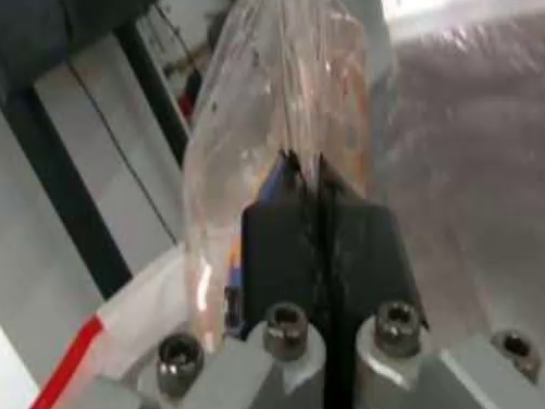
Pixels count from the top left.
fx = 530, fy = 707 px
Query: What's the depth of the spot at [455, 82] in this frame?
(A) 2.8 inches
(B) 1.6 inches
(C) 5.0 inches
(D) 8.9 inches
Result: D
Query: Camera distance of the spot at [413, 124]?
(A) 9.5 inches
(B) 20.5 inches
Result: A
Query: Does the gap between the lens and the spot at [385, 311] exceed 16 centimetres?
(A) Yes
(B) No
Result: B
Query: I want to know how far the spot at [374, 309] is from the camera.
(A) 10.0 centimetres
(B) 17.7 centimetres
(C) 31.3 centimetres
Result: A
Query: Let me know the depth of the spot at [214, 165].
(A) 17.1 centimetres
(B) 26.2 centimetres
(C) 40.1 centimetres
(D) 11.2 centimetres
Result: A
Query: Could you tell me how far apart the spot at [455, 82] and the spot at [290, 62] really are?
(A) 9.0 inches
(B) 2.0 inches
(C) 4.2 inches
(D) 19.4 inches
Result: C
